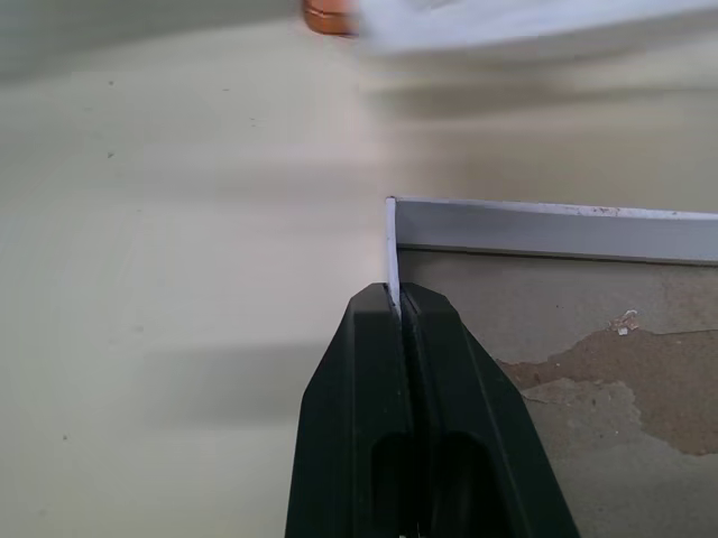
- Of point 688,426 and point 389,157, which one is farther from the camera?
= point 389,157
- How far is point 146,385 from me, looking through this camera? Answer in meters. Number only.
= 0.101
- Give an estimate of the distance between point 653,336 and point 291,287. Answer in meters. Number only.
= 0.092
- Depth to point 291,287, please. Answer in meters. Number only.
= 0.116
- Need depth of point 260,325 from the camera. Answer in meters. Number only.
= 0.111
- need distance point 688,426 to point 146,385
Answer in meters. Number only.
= 0.123
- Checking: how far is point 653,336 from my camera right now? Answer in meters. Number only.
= 0.109
